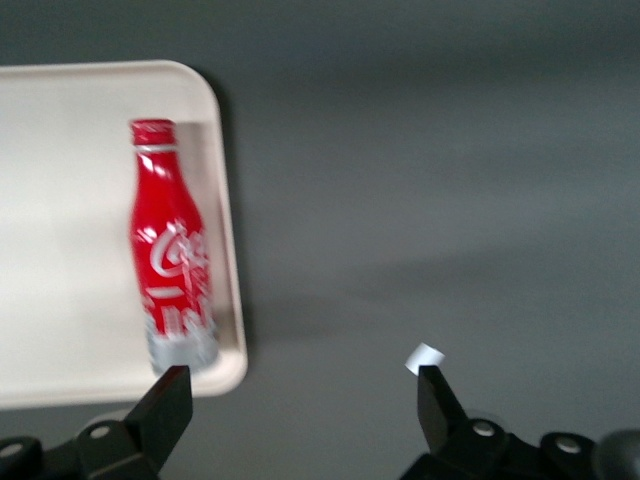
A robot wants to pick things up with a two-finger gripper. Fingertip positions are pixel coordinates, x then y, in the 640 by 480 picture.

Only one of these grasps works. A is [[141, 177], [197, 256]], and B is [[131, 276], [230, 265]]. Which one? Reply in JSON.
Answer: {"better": "B", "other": "too_narrow"}

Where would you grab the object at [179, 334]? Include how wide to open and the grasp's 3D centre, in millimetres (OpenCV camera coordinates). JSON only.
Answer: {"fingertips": [[130, 252], [223, 248]], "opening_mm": 70, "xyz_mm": [-110, 8, 287]}

